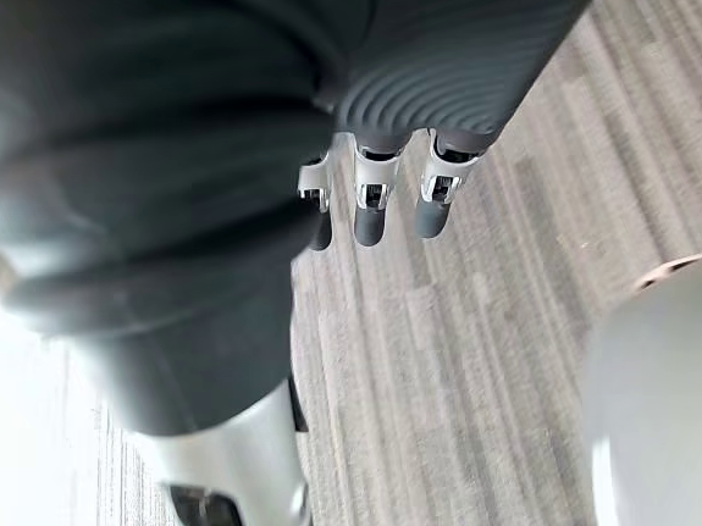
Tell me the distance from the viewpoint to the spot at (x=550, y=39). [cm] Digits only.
7.1
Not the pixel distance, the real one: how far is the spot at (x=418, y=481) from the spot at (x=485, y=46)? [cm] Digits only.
63.5
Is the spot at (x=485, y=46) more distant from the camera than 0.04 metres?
yes
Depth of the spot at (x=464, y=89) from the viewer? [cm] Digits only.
8.0
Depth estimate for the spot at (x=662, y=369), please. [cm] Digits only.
14.4
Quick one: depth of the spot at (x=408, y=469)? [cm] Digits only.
58.1
